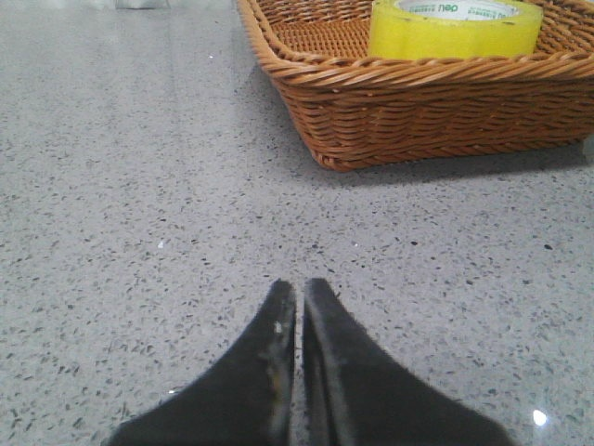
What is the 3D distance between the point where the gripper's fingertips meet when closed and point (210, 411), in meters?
0.060

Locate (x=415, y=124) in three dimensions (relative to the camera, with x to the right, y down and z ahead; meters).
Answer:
(0.060, -0.041, 0.234)

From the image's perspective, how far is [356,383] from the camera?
0.067 metres

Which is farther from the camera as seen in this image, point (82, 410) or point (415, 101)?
point (415, 101)

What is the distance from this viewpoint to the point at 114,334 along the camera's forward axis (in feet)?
0.543

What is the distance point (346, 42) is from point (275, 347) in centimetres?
39.2

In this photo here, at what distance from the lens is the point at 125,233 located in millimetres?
212

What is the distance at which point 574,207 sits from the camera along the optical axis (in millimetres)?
231

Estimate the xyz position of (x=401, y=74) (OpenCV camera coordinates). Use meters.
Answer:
(0.045, -0.057, 0.201)

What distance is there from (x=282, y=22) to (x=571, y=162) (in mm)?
310

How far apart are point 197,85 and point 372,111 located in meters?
0.190

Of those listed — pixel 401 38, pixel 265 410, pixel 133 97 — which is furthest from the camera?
pixel 133 97

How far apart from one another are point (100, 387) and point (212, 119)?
201 millimetres

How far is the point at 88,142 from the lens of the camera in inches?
11.24

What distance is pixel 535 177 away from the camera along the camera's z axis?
254 mm

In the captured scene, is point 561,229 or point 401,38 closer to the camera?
point 561,229

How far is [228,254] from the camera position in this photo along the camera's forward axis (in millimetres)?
201

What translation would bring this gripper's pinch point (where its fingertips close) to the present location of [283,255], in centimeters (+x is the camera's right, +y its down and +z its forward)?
(-0.6, -1.1, 8.4)

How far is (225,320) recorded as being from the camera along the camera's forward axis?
0.562ft

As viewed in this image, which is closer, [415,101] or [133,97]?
[415,101]

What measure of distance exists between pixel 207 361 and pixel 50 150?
7.40 inches

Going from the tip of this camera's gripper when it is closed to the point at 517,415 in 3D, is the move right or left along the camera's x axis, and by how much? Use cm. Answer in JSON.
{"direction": "right", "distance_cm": 6.8}

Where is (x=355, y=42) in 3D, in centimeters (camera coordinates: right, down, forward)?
(5.4, -15.0, 42.6)

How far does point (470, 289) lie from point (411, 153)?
94 millimetres

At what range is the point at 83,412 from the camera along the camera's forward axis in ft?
0.466

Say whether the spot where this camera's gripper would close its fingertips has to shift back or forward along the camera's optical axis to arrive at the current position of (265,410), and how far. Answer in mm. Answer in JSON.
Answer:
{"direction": "back", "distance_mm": 58}

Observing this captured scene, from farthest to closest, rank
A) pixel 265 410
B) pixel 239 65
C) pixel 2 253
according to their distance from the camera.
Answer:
pixel 239 65
pixel 2 253
pixel 265 410
